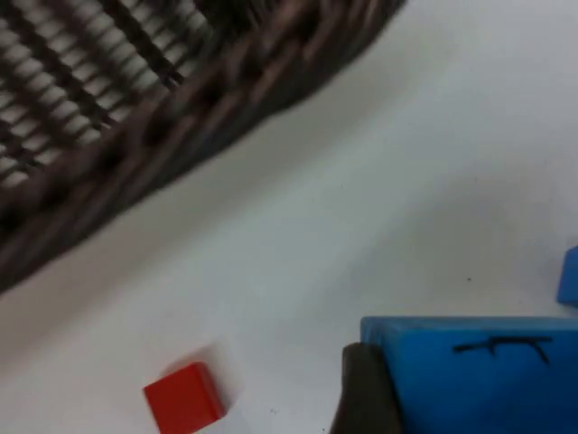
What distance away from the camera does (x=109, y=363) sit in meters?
0.301

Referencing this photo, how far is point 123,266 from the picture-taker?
31.4 cm

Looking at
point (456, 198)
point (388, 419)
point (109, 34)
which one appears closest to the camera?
point (388, 419)

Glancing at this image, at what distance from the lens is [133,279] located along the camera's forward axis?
12.28 inches

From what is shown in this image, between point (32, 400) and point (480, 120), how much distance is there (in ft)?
0.980

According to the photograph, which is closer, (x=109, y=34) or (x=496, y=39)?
(x=109, y=34)

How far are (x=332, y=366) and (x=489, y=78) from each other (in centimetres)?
19.7

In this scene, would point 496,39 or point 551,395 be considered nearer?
point 551,395

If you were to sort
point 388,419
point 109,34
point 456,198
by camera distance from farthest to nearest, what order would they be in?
1. point 456,198
2. point 109,34
3. point 388,419

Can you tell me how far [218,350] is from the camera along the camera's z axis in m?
0.302

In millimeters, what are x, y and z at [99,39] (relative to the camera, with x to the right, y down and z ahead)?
(-100, -103, 295)

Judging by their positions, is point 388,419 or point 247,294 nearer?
point 388,419

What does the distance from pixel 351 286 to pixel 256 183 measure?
8.1cm

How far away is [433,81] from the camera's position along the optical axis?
1.108 ft

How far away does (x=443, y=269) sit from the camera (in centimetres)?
31.1

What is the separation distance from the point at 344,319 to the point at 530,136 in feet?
0.509

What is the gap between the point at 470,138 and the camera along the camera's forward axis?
32.9cm

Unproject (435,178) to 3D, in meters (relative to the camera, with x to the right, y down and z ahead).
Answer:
(0.086, -0.032, 0.323)

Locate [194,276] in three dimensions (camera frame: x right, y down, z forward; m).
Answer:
(-0.053, 0.025, 0.312)

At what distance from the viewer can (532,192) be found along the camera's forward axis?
0.321 m

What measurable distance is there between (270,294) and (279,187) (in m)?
0.063

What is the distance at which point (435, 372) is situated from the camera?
0.313ft

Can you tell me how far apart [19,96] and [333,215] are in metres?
0.190
